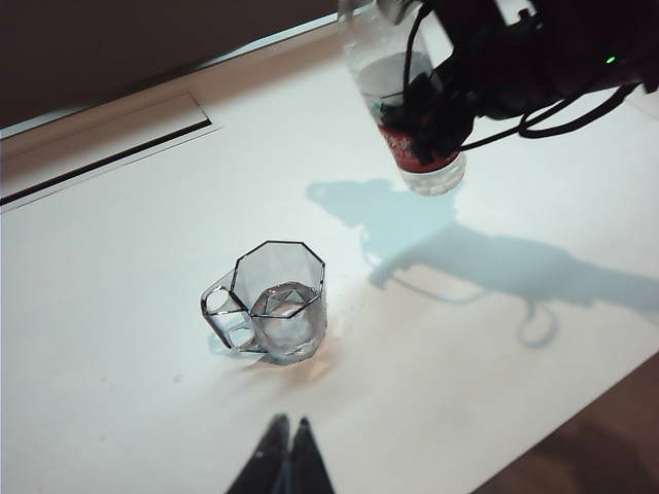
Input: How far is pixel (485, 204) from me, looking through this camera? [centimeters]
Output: 56.7cm
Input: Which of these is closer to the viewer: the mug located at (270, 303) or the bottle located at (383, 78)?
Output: the bottle
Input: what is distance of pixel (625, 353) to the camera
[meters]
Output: 0.445m
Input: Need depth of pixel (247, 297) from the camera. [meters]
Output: 0.428m
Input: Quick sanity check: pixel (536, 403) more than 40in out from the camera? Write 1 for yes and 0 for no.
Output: 0
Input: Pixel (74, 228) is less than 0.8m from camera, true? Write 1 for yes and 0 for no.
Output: 1
